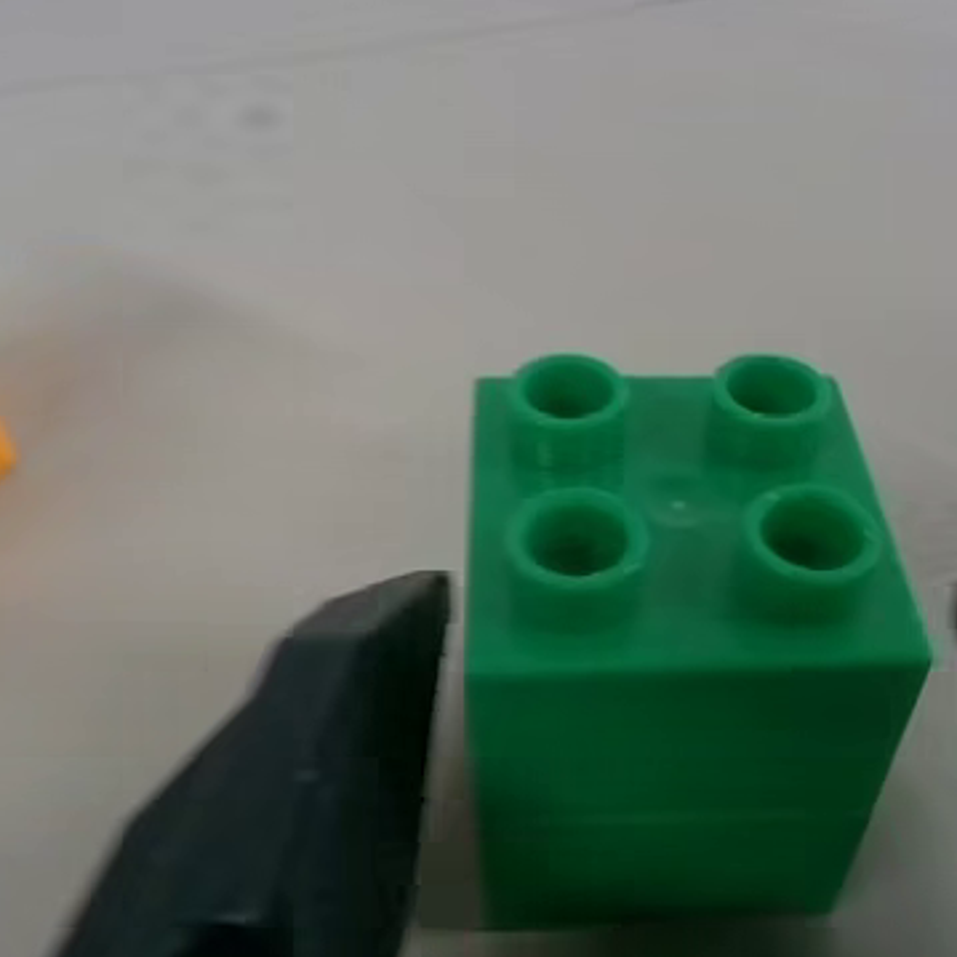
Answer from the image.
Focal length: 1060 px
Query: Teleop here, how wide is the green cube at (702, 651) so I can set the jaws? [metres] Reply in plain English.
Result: Just about 0.033m.
